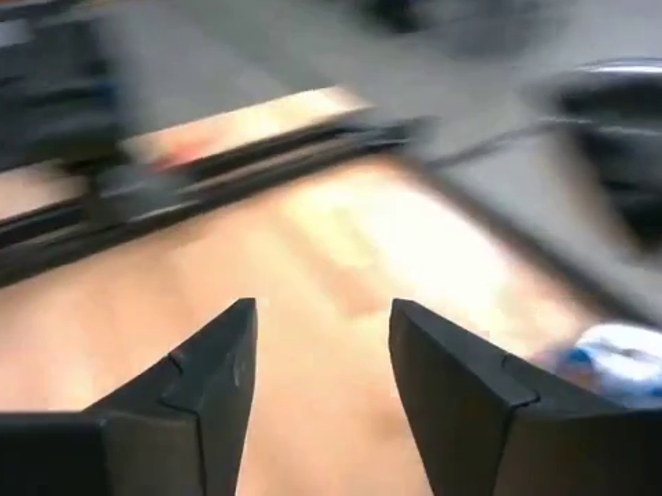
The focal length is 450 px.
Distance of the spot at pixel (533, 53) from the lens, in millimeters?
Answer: 3143 mm
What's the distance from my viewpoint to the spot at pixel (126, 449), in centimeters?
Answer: 3 cm
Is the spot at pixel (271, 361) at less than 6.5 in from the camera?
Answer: no
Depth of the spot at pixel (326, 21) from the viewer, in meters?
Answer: 3.39 m
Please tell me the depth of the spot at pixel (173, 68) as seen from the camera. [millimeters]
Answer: 2624 mm
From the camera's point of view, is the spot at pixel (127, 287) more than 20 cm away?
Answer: yes
